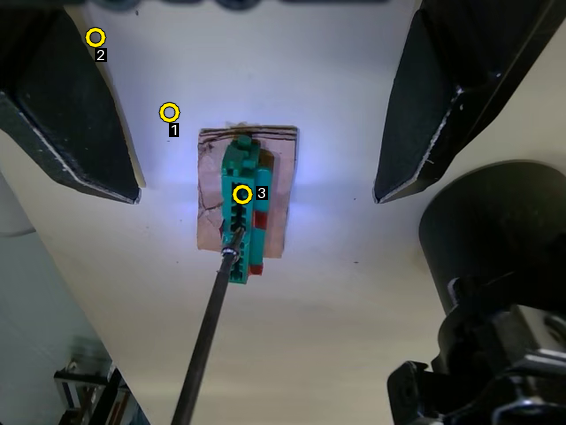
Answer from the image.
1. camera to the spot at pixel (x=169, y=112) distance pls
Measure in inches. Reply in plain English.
Its depth is about 3.7 inches.
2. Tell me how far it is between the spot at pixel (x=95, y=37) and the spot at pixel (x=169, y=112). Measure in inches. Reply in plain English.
0.9 inches or so.
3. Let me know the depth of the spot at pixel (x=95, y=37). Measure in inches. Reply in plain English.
Looks like 3.2 inches.
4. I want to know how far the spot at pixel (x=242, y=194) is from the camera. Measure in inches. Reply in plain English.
3.8 inches or so.
